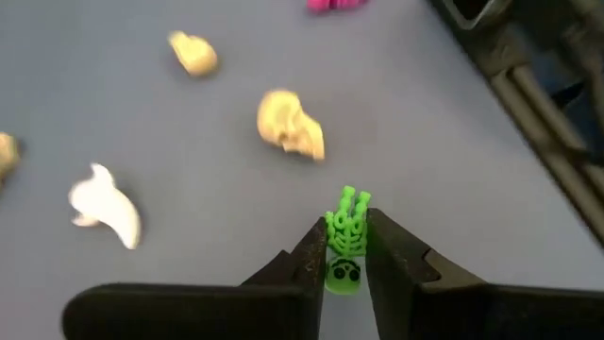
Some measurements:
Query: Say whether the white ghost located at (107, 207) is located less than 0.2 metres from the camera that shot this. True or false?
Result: True
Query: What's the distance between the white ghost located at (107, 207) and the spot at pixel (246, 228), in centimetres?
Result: ~5.5 centimetres
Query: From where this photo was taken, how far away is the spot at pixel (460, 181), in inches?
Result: ~5.1 inches
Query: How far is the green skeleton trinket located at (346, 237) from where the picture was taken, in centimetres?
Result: ~10.0 centimetres
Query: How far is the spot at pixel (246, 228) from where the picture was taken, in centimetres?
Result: ~12.5 centimetres
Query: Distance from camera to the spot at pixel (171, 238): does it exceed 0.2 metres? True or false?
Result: False
